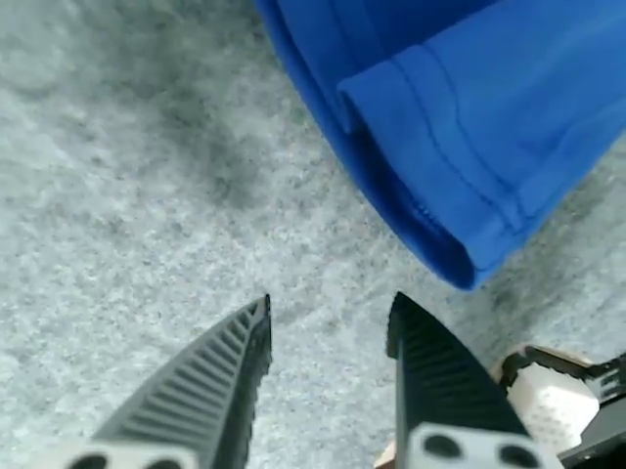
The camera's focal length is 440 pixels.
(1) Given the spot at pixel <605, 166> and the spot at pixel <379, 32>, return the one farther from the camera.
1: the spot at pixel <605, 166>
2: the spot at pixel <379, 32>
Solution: 1
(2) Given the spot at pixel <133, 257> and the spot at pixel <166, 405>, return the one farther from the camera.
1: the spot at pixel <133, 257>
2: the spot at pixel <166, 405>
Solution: 1
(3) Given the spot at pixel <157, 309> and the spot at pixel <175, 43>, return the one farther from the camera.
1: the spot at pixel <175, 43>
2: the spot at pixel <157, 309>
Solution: 2
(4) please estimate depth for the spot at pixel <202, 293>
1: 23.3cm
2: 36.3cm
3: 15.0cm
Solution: 3
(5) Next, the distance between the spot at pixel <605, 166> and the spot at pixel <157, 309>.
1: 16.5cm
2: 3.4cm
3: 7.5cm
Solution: 1
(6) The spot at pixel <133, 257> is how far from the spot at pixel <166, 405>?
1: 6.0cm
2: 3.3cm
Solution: 1
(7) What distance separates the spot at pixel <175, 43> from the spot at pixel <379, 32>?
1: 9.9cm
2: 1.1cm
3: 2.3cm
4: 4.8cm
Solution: 4
